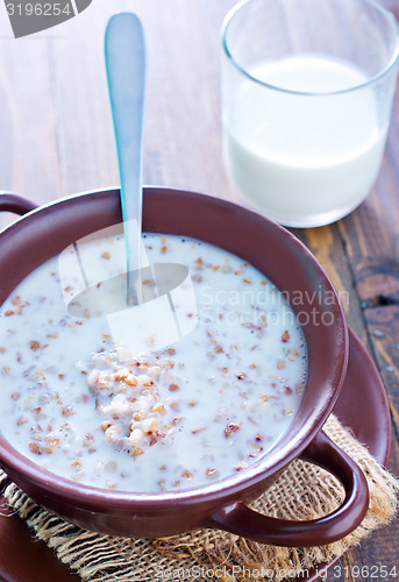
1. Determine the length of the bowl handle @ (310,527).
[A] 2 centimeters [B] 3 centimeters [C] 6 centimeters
C
